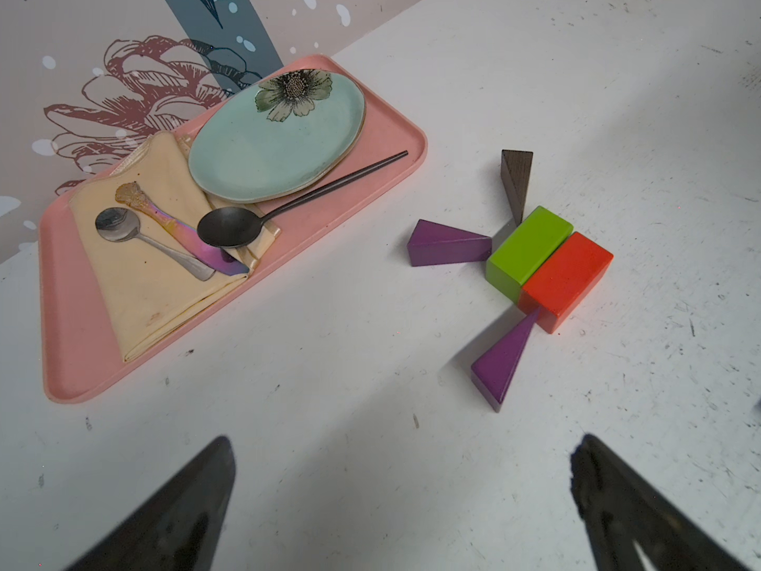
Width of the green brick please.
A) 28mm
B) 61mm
A)
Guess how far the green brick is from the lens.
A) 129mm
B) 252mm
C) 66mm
B)
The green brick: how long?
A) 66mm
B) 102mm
A)
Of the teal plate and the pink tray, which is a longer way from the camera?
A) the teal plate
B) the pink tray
A)
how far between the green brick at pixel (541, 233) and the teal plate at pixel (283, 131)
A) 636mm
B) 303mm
B)
